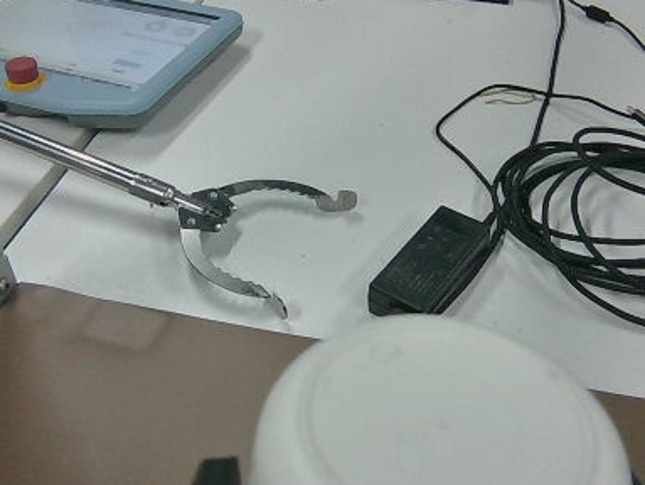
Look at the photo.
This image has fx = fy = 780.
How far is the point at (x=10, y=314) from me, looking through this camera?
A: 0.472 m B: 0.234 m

A

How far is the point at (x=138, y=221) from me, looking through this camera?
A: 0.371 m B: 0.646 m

B

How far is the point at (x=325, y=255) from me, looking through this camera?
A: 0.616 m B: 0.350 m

A

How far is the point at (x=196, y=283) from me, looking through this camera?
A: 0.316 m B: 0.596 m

B

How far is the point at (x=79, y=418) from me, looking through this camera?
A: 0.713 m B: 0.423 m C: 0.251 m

B

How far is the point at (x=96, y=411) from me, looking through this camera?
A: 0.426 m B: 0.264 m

A

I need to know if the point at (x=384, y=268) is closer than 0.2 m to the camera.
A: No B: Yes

A

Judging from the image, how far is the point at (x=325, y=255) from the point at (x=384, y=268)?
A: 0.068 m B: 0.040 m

A

